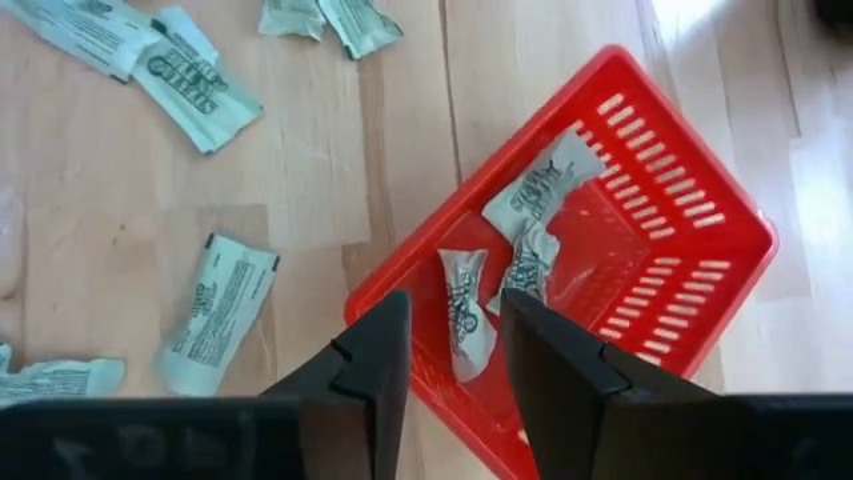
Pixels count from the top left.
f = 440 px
the small red slotted plastic basket at pixel (x=664, y=234) depth along approach from fingertips: 11 centimetres
the small red slotted plastic basket at pixel (x=664, y=234) horizontal offset from tool tip: Right: 11 centimetres
